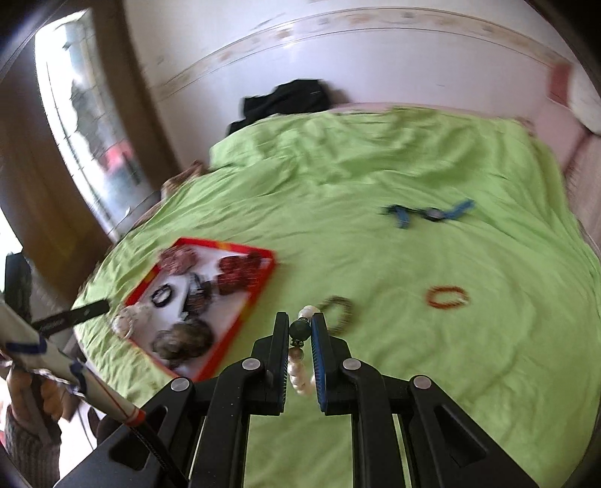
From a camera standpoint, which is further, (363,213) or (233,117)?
(233,117)

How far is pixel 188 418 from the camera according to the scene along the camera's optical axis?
0.182 ft

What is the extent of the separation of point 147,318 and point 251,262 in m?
0.23

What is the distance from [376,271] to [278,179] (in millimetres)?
407

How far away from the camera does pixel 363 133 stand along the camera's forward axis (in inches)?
20.09

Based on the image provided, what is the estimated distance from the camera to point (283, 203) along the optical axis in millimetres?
576

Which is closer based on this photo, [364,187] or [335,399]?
[335,399]

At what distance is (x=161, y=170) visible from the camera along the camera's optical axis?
1.10m

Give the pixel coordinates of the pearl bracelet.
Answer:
[298, 358]

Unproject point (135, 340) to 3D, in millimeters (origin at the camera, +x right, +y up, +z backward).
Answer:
(-302, -153, -332)

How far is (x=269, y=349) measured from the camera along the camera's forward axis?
91 millimetres

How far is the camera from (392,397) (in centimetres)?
6.5

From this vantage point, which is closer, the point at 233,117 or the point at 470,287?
the point at 470,287

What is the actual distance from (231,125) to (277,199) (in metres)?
0.49

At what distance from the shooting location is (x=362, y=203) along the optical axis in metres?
0.50

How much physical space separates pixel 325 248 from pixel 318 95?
575 mm

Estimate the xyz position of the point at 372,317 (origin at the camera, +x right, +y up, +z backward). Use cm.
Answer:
(10.7, -8.3, -30.6)

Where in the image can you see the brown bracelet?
(340,309)

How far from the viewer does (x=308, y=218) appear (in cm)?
50.0
